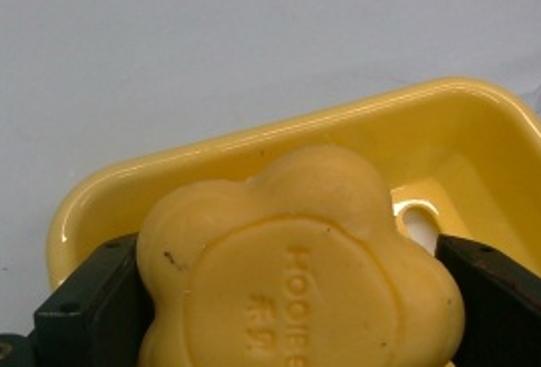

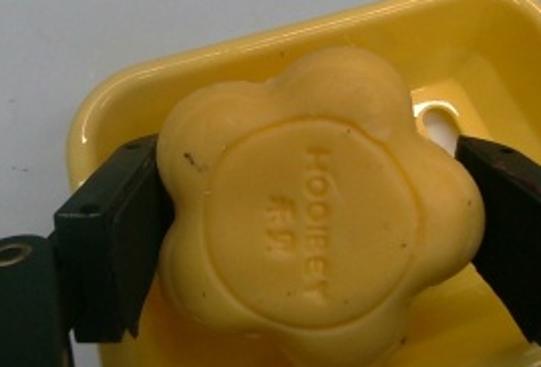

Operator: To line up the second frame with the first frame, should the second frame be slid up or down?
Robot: down
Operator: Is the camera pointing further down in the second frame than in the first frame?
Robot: yes
